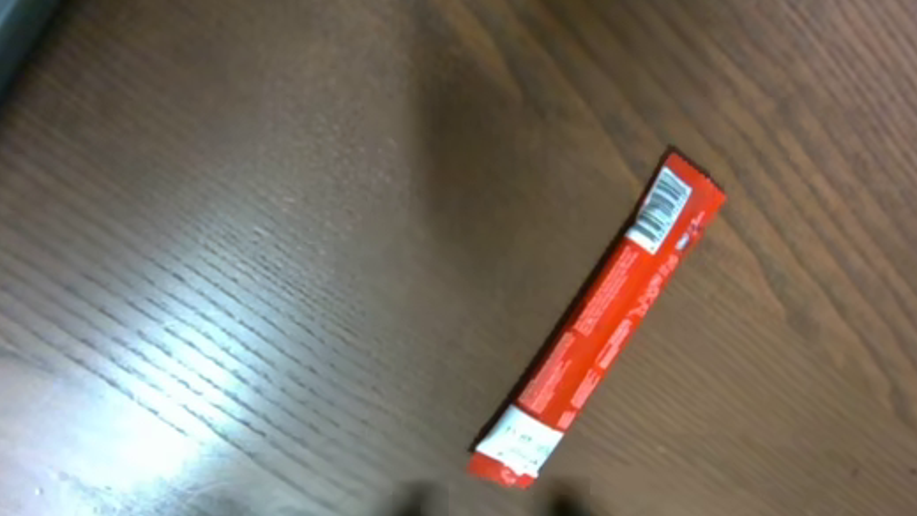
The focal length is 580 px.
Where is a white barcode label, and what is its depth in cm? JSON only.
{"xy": [659, 214], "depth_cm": 23.3}
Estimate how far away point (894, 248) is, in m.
0.27
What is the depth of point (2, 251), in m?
0.20
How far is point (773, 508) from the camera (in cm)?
29.2
